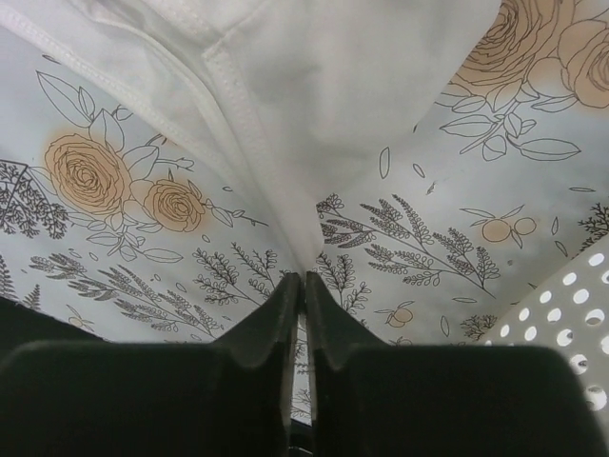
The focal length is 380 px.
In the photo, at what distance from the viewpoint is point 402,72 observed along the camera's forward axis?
0.356 feet

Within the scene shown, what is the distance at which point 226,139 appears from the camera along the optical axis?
0.140m

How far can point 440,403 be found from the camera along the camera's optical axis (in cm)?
3.1

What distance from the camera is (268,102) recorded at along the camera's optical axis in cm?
11.6

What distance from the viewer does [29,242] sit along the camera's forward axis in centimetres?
19.3

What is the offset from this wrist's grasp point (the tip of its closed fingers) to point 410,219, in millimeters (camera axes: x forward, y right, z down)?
(7, 46, -25)

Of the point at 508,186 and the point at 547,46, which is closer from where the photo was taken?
the point at 547,46

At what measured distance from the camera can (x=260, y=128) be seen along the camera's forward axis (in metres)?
0.121

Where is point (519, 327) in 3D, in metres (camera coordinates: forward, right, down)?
(0.148, 0.086, 0.038)

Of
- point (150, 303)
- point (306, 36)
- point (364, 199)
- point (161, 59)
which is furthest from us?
point (150, 303)

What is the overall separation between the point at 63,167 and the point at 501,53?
18.1 centimetres

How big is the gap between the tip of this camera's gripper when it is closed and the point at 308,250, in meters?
0.018

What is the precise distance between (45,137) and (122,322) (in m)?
0.109

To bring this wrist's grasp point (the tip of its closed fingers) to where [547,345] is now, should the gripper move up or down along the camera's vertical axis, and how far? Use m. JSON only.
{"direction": "down", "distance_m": 0.019}

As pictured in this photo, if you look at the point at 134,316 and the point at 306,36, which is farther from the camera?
the point at 134,316

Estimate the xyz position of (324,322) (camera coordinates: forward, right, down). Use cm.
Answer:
(9.3, 0.5, 2.2)

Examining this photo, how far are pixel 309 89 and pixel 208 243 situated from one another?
94mm

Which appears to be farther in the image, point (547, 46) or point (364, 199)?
point (364, 199)

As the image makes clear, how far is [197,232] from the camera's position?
0.576ft

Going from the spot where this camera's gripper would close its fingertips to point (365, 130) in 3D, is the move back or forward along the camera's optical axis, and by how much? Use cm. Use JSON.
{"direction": "back", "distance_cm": 2.8}

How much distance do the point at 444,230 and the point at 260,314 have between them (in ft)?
0.310

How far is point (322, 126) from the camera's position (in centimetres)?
12.1

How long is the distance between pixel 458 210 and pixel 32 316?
0.248 metres

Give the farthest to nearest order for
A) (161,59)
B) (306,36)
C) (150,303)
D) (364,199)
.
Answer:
(150,303)
(364,199)
(161,59)
(306,36)

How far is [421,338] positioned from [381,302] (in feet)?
0.104

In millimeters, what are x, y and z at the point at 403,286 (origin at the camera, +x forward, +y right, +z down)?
(175, 46, 25)

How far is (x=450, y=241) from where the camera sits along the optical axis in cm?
15.9
